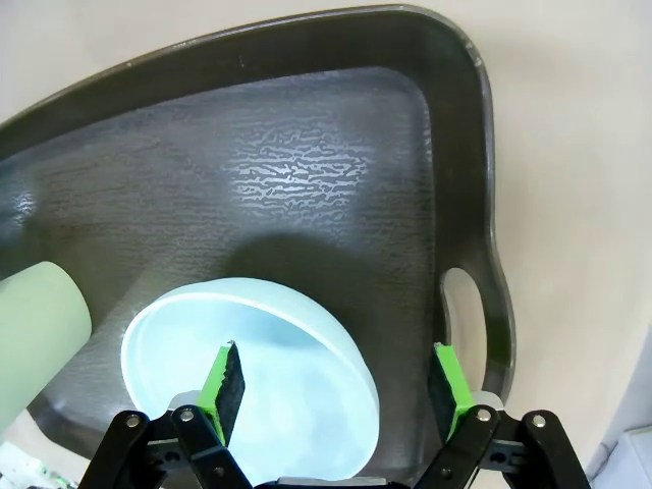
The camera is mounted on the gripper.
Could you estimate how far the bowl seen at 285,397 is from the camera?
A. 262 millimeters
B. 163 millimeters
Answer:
B
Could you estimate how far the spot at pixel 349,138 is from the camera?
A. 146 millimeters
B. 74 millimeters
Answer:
A
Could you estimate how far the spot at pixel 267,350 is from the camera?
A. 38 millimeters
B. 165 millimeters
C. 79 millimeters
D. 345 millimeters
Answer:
B
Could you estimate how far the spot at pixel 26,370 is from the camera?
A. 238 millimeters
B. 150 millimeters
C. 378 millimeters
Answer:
B
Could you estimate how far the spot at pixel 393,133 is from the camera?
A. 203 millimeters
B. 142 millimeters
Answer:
B
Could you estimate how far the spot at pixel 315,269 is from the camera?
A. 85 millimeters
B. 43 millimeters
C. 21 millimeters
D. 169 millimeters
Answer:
D
